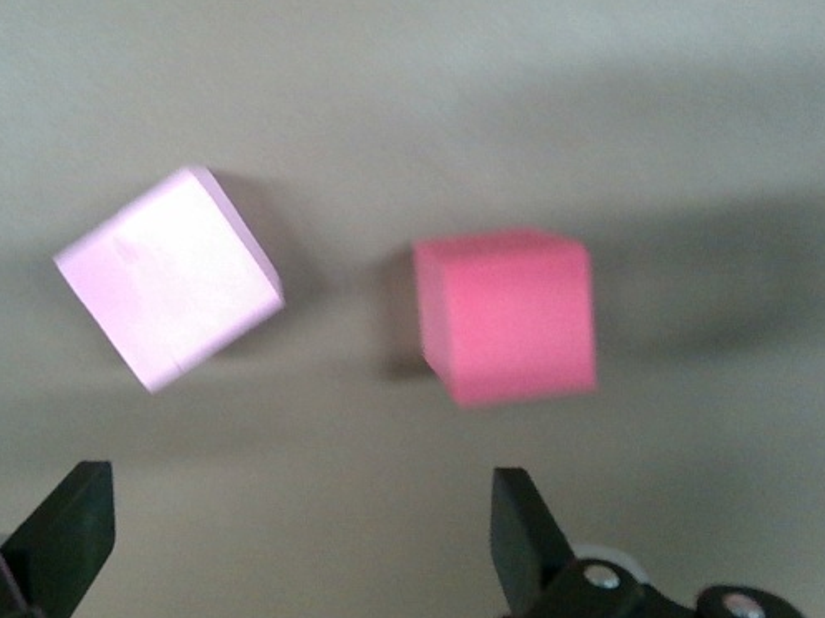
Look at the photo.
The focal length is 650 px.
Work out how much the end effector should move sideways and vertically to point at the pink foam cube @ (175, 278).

Left 5.2 centimetres, then up 4.7 centimetres.

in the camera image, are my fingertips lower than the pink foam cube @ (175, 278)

Yes.

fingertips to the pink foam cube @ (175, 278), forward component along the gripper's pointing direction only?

7.9 centimetres.

